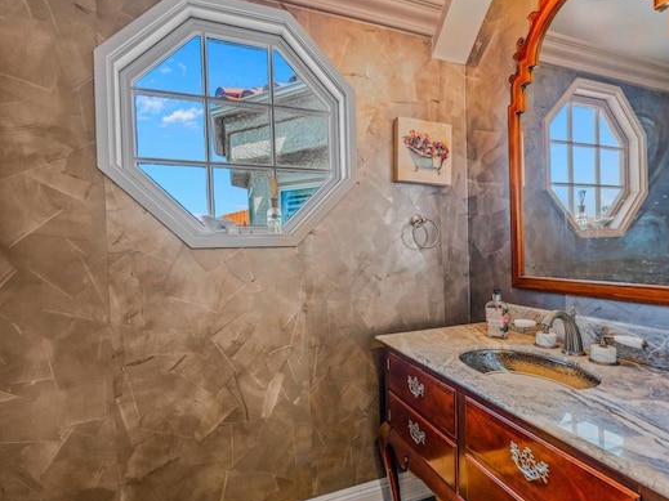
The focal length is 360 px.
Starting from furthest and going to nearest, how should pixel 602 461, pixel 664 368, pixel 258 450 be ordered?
pixel 258 450
pixel 664 368
pixel 602 461

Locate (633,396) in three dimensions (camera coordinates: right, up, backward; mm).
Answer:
(796, -387, -918)

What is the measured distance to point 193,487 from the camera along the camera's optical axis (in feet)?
5.05

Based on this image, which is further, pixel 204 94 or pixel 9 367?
pixel 204 94

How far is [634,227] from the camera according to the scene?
1212 millimetres

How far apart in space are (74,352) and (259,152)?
112cm

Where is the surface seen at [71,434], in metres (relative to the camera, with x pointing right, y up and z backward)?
(-1.00, -0.70, -1.41)

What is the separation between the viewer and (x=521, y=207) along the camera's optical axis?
1.67 meters

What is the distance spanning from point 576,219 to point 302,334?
50.1 inches

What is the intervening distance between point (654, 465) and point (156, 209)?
165 centimetres

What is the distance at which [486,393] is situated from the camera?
979 mm

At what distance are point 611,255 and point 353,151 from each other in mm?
1155

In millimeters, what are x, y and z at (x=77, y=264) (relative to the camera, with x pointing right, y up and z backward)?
(-976, -56, -1423)

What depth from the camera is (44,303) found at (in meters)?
1.39

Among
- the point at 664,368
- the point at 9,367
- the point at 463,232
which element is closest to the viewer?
the point at 664,368

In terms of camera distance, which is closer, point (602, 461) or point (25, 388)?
point (602, 461)

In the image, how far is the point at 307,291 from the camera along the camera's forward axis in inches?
66.6

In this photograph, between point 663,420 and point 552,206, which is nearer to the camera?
point 663,420

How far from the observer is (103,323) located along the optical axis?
1445 mm

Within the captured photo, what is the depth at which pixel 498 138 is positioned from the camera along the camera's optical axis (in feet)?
5.87

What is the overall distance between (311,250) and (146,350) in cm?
80

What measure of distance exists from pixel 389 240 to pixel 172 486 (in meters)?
1.45

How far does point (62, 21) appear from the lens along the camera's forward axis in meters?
1.41
